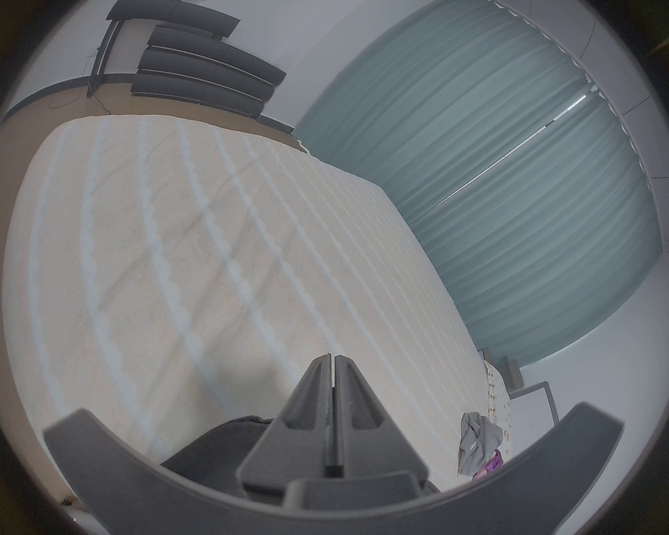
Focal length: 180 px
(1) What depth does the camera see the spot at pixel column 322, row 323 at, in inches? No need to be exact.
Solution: 10
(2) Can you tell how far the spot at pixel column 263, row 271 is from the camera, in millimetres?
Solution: 233
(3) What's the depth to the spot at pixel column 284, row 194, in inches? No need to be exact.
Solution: 14
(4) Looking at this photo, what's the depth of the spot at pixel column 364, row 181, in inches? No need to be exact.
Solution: 35
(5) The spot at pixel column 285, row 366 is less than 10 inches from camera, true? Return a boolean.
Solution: True
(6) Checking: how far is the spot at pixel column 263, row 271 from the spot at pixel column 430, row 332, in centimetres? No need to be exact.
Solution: 53
